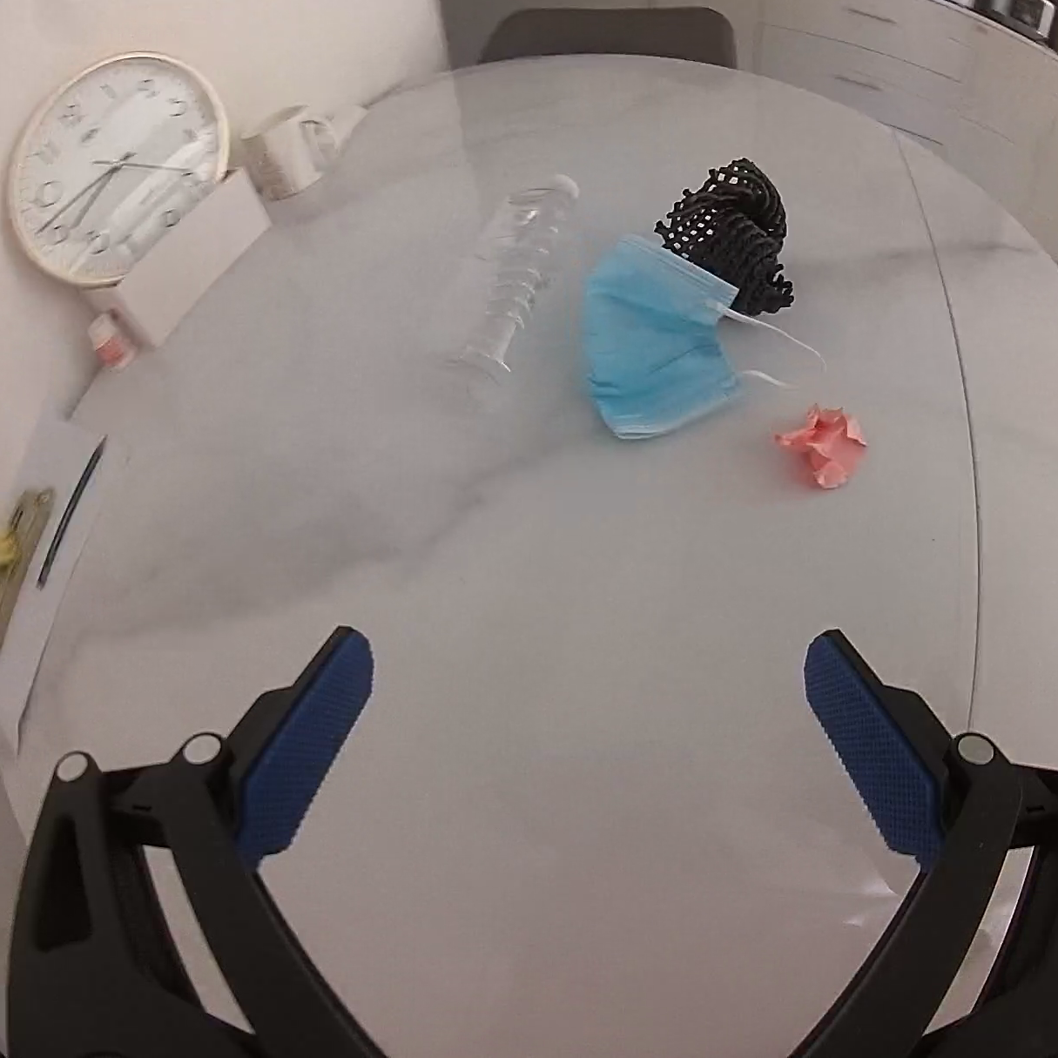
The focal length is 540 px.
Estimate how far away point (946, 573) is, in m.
0.252
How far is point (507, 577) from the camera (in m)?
0.267
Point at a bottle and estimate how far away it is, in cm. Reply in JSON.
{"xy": [522, 238], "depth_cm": 32.6}
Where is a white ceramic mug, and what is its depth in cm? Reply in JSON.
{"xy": [294, 144], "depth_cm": 45.3}
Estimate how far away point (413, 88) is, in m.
0.670
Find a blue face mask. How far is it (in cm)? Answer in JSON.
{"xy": [652, 309], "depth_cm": 27.5}
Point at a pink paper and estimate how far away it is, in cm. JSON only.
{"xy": [832, 442], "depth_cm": 28.5}
